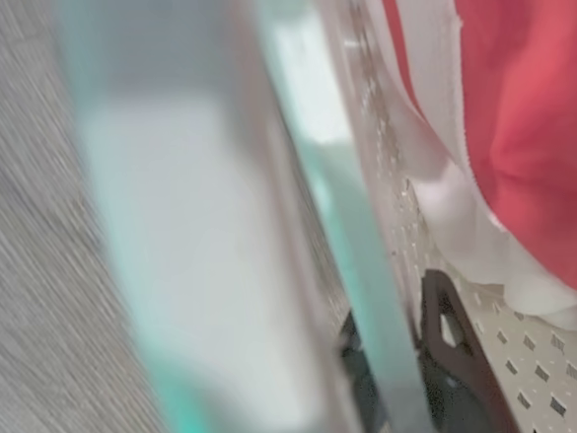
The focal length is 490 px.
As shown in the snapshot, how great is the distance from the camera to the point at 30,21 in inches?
9.77

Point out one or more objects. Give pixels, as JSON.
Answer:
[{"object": "blurred white handle", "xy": [237, 278]}]

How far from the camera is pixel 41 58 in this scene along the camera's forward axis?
25.5cm

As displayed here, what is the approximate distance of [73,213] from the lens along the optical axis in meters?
0.292

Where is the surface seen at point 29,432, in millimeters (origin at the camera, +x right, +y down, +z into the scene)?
(-168, 144, 366)

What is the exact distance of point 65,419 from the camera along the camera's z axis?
361 mm

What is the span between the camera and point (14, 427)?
0.364m

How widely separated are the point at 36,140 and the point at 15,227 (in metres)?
0.053

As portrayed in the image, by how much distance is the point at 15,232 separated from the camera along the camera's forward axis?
0.980 feet

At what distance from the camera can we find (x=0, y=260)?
307 millimetres

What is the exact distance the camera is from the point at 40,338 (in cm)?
33.0

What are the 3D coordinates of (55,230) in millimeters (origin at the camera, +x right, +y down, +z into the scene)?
(-121, 8, 297)
